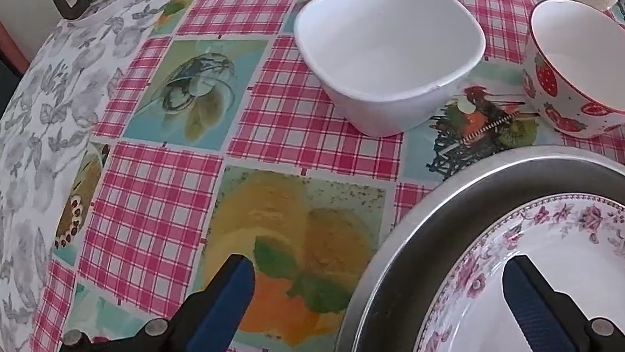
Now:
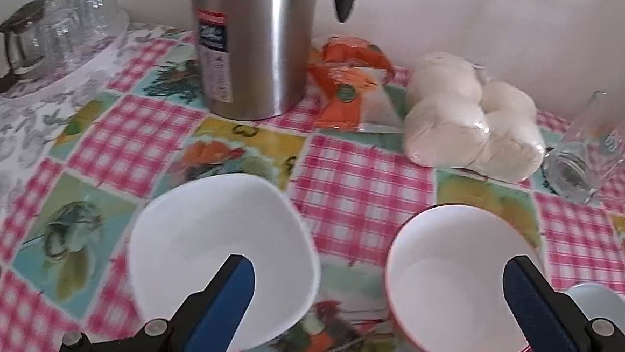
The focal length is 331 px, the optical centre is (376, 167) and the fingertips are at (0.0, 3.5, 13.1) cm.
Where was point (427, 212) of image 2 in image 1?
[549, 1]
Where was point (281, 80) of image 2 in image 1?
out of view
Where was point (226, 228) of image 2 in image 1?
[387, 21]
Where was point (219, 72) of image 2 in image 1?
out of view
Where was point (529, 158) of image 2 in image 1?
out of view
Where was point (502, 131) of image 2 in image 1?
out of view
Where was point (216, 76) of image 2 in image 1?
out of view
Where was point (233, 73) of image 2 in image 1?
out of view
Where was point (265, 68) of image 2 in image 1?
out of view
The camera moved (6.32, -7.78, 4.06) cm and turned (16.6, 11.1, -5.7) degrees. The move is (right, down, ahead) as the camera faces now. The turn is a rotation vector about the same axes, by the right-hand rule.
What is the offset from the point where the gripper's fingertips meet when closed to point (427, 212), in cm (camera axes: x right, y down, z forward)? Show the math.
In image 1: (549, 1)
Lens distortion: too large to triangulate
Depth ≈ 21.3 cm
Right of the camera = (x - centre x) · depth / focal length = (427 - 376) · 21.3 / 331 = 3.3 cm
Down from the camera = (y - centre y) · depth / focal length = (212 - 167) · 21.3 / 331 = 2.9 cm
Offset = (right, down, depth) - fingertips = (3.3, 2.9, 21.3) - (0.0, 3.5, 13.1) = (3.3, -0.6, 8.2) cm
Would closing now pinch that exact spot? no
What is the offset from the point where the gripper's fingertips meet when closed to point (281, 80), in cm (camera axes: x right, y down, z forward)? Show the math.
In image 1: out of view, so can't triangulate
Depth ≈ 31.0 cm
Right of the camera ≈ -9.3 cm
Down from the camera ≈ -8.7 cm
Offset = (right, down, depth) - fingertips = (-9.3, -8.7, 31.0) - (0.0, 3.5, 13.1) = (-9.3, -12.2, 17.9) cm
Would closing now pinch that exact spot? no
